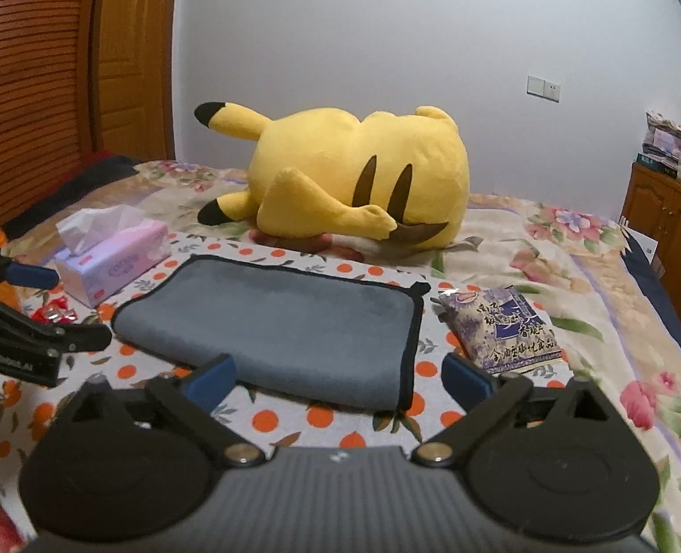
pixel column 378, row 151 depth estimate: 487 mm
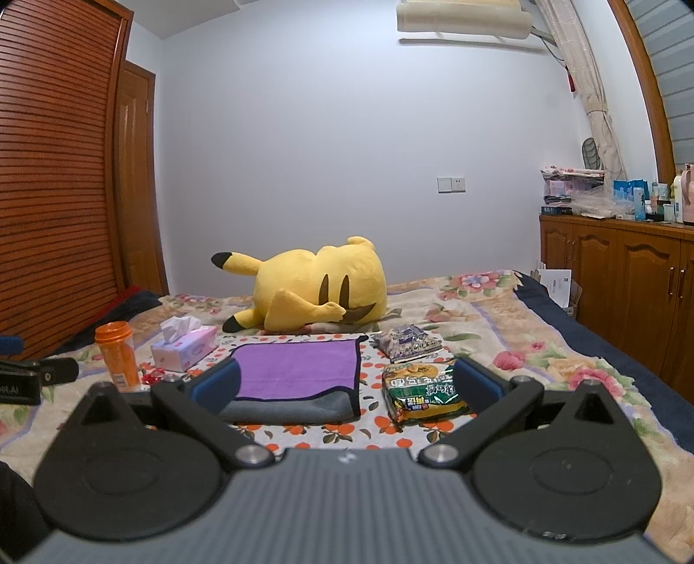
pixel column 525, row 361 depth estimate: 579 mm
